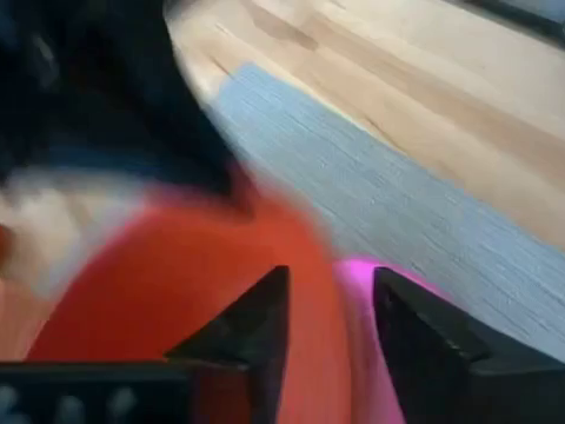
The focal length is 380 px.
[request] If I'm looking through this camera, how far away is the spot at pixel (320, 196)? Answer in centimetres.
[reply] 30.2 centimetres
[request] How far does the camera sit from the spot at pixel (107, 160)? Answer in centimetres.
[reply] 11.3 centimetres
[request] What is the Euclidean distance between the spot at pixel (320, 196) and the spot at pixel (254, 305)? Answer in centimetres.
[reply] 22.8 centimetres
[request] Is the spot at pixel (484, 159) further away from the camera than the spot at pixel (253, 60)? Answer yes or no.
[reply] no
